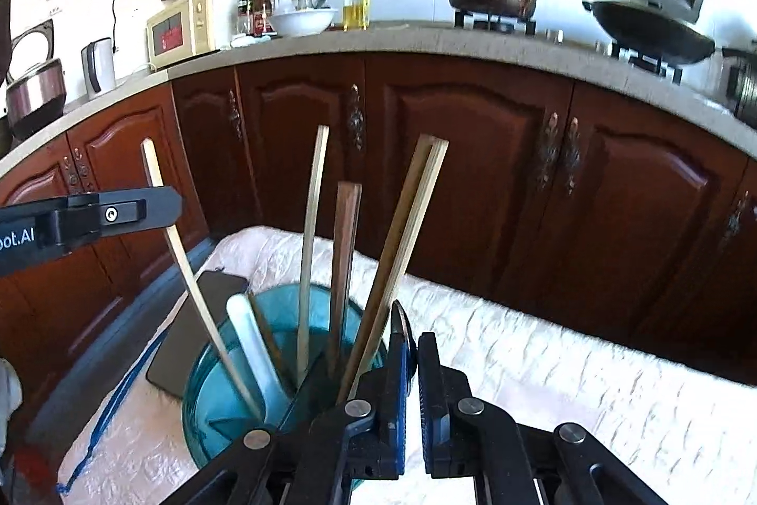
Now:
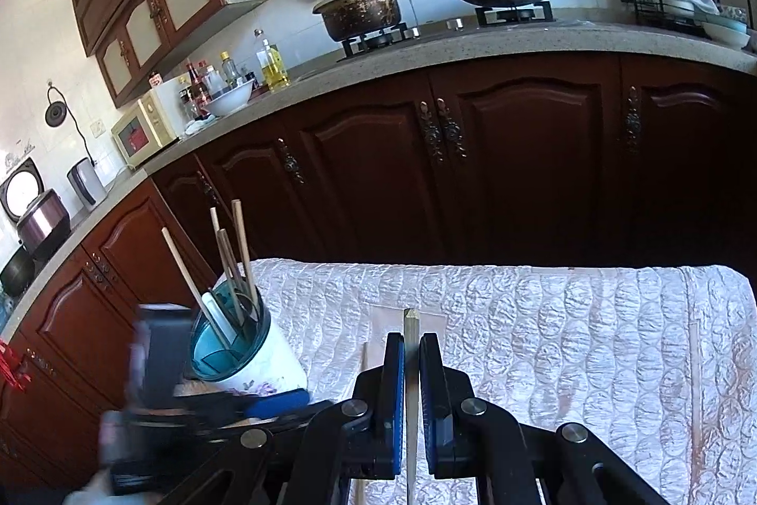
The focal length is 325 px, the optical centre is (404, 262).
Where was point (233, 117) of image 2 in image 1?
[304, 40]
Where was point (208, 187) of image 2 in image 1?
[235, 113]
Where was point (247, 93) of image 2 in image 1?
[324, 23]
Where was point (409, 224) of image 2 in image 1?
[467, 242]
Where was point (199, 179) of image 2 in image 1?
[228, 101]
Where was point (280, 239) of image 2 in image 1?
[299, 203]
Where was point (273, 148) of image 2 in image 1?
[340, 94]
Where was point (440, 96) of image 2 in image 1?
[576, 116]
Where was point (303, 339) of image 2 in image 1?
hidden
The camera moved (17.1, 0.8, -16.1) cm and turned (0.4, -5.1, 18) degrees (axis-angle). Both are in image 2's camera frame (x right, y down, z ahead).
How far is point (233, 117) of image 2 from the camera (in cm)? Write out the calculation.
In image 1: (304, 40)
Lens distortion: too large to triangulate
Depth by eye ≈ 73.2 cm
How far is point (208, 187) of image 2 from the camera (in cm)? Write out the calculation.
In image 1: (235, 113)
Lens distortion: too large to triangulate
Depth by eye ≈ 96.0 cm
